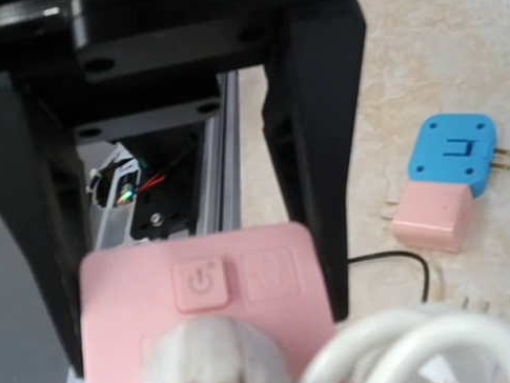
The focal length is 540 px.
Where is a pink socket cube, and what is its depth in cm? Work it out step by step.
Position in the image: (430, 219)
Edges: (396, 210), (468, 219)
Size in pixels = sqrt((468 - 396)^2 + (219 - 210)^2) = 73 px
Physical size ≈ 4.8 cm
Depth = focal length * physical size / size in pixels = 540 * 4.8 / 73 = 35.5 cm
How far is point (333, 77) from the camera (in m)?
0.125
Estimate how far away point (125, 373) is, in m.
0.116
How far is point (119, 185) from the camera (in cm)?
58.3
